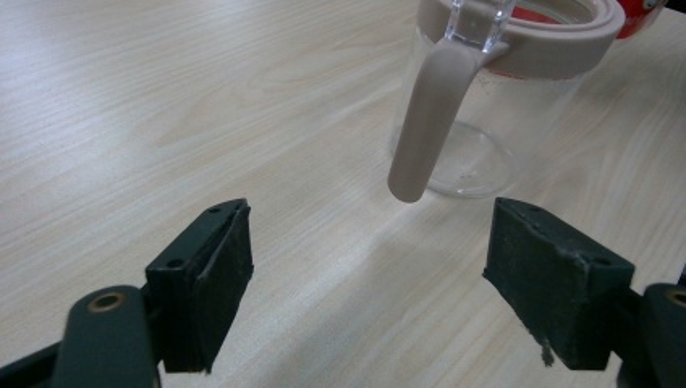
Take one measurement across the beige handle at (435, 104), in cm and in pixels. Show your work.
True span ≈ 6.5 cm
Opposite edges: (388, 187), (469, 47)
Span in the image = √((469 − 388)² + (187 − 47)²) = 162 px
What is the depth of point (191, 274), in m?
0.067
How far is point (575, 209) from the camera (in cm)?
19.5
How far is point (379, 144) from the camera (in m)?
0.218
